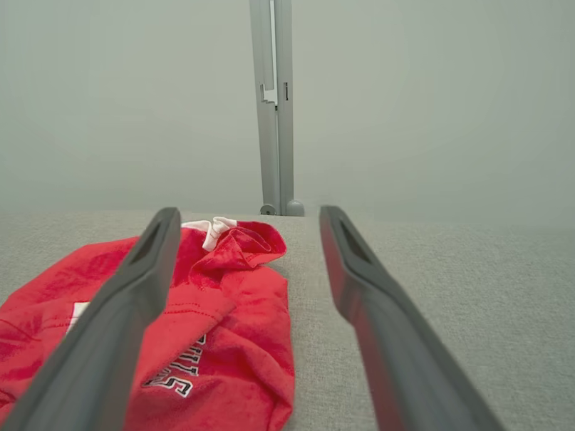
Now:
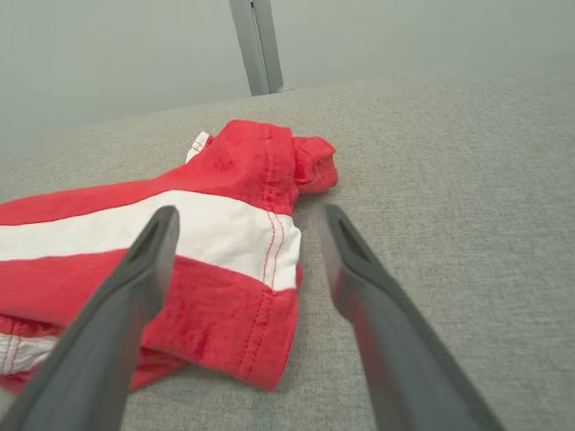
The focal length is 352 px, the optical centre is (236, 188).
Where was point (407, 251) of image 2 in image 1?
hidden
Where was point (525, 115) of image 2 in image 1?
[508, 293]
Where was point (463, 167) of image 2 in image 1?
[451, 338]
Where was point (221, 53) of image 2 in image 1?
[242, 163]
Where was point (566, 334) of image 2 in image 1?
out of view
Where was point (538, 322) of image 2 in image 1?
out of view
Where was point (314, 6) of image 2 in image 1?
[331, 139]
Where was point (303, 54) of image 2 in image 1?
[316, 176]
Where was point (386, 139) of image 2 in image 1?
hidden
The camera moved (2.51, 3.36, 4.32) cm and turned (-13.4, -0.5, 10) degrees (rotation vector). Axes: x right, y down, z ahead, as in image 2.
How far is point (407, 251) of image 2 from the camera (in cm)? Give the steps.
Same point in image 1: hidden, so can't triangulate
Depth: about 19.2 cm
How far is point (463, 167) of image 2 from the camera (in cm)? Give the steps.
Same point in image 1: (451, 338)
Lens distortion: small
Without the rotation = (451, 338) rotated by (13.4, 0.5, -10) degrees = (458, 212)
Shift in y = 212 - 167 = 45 px
Pixels from centre = 212 - 188 = 24 px
Depth = (focal length * move down - pixels from centre * move ahead) / shift = (352 * 3.36 - 24 * 4.32) / 45 = (1182.72 - 103.68) / 45 = 1079.04 / 45 = 24.0 cm
